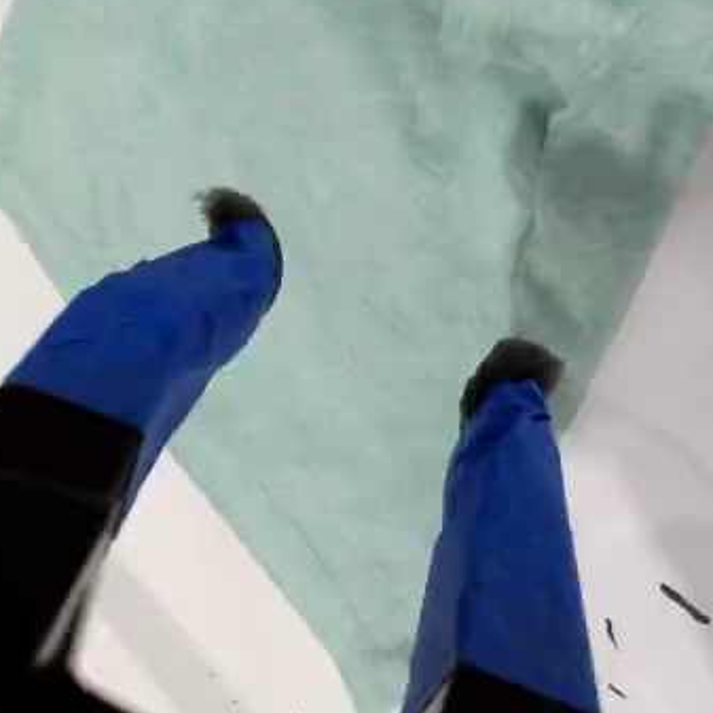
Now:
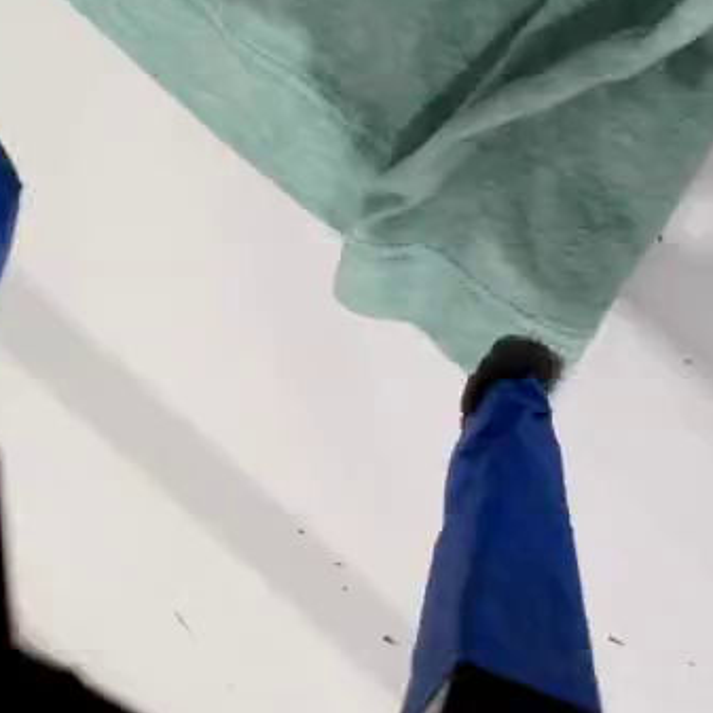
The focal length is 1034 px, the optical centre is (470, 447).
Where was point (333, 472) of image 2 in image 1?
[215, 550]
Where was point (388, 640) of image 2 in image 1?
[249, 703]
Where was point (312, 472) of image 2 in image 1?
[202, 552]
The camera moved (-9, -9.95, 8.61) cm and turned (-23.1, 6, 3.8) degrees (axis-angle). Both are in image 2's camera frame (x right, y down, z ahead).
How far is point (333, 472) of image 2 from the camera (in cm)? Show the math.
In image 1: (215, 550)
Lens distortion: small
Corrected for the turn = (215, 550) rotated by (23.1, -6, -3.8) degrees = (76, 141)
Shift in y = 141 − 472 = -331 px
Pixels from centre = 141 − 447 = -306 px
Depth = (focal length × move down − pixels from centre × move ahead) / shift = (1034 × (-9.95) − (-306) × 8.61) / (-331) = (-10288.3 − (-2634.66)) / (-331) = -7653.64 / (-331) = 23.1 cm
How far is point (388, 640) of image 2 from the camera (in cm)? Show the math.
In image 1: (249, 703)
Lens distortion: small
Corrected for the turn = (249, 703) rotated by (23.1, -6, -3.8) degrees = (141, 299)
Shift in y = 299 − 640 = -341 px
Pixels from centre = 299 − 447 = -148 px
Depth = (focal length × move down − pixels from centre × move ahead) / shift = (1034 × (-9.95) − (-148) × 8.61) / (-341) = (-10288.3 − (-1274.28)) / (-341) = -9014.02 / (-341) = 26.4 cm
